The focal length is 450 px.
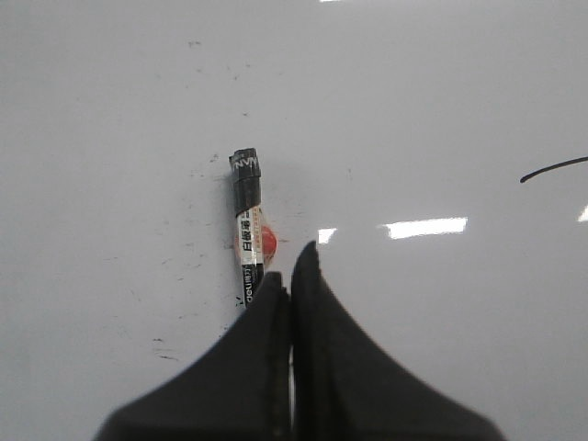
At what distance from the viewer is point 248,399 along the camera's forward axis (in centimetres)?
6.2

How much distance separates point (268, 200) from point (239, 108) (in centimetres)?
7.6

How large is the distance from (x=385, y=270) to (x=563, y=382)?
0.458ft

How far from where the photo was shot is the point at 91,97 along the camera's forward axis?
0.351m

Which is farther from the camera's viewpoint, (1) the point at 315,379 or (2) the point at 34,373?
(2) the point at 34,373

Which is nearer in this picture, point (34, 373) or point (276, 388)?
point (276, 388)

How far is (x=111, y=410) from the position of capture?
12.21 inches

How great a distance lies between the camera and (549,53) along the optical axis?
35.5cm

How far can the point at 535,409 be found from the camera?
1.004ft

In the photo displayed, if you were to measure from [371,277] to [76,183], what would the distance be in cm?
22.9

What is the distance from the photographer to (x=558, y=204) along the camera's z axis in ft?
1.098

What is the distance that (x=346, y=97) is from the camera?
350mm

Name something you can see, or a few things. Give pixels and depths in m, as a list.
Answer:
- black-capped labelled marker pen (248, 230): 0.305 m

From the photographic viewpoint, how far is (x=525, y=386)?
0.309 m

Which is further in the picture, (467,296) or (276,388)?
(467,296)

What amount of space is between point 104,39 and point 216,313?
0.760 feet

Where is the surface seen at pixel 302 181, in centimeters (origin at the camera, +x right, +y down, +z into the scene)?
(0.6, -1.4, 33.9)

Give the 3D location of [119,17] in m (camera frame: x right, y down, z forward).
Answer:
(-0.139, -0.145, 0.362)
